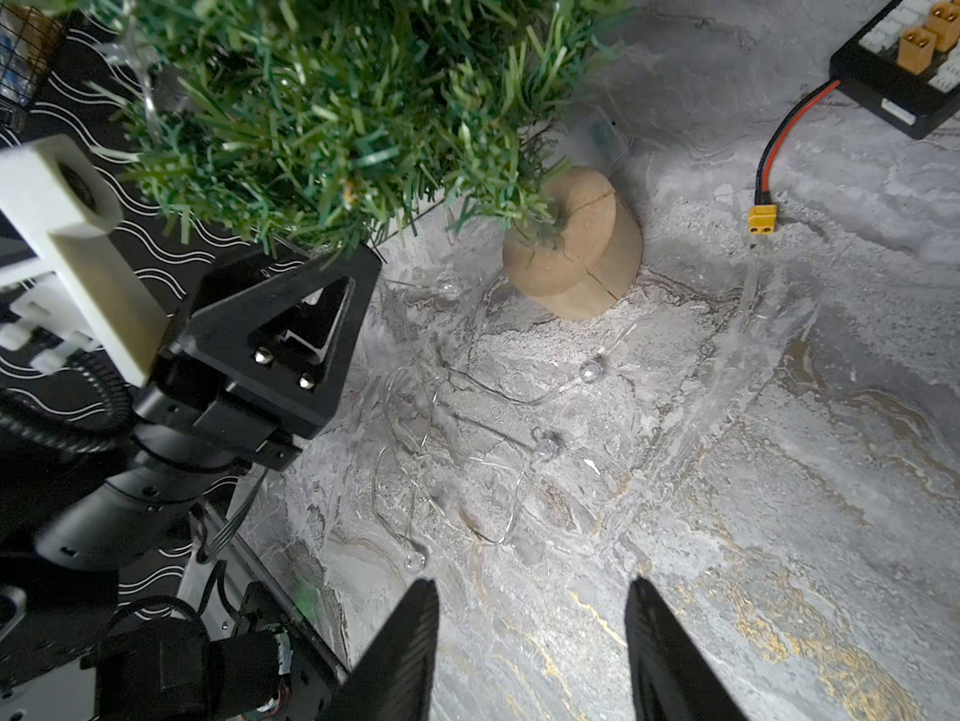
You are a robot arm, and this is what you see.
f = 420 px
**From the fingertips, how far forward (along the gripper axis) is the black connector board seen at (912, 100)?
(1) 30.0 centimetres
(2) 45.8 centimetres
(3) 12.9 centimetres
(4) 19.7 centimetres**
4

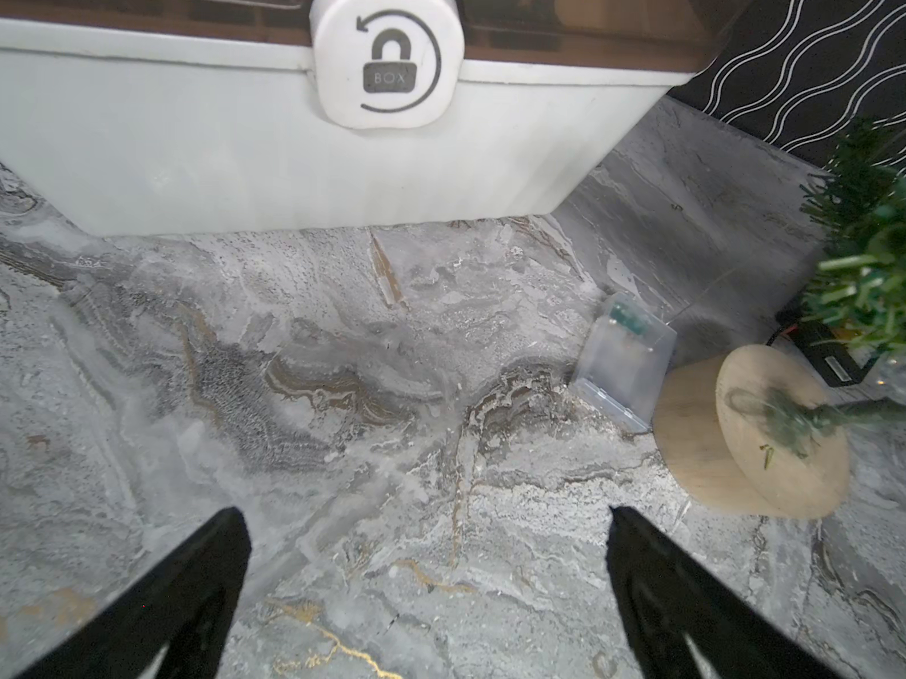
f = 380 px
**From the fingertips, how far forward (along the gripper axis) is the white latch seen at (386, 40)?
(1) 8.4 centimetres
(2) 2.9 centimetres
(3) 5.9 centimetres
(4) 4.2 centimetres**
1

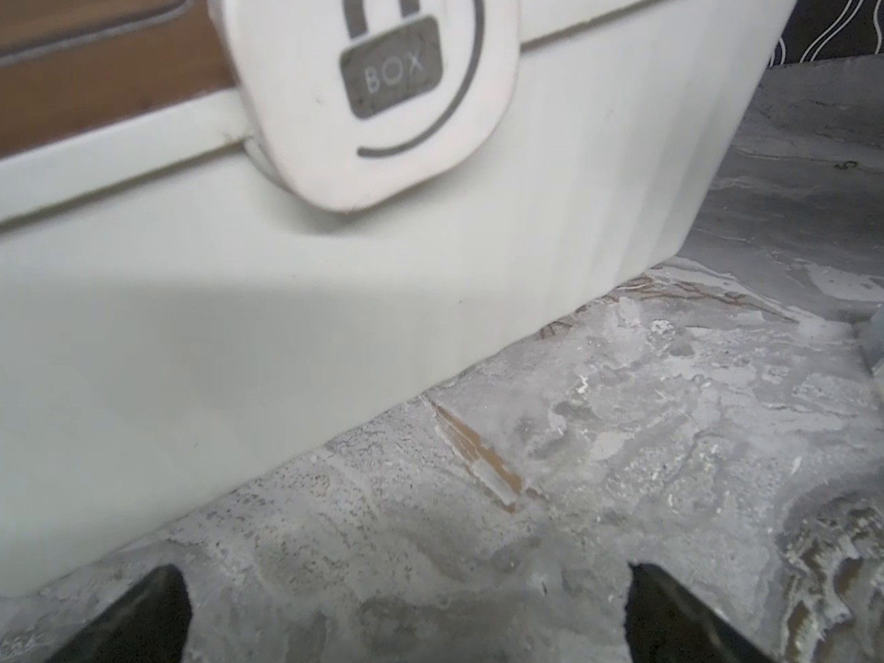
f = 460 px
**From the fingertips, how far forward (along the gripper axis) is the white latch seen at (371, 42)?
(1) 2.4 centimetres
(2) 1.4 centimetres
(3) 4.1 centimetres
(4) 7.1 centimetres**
1

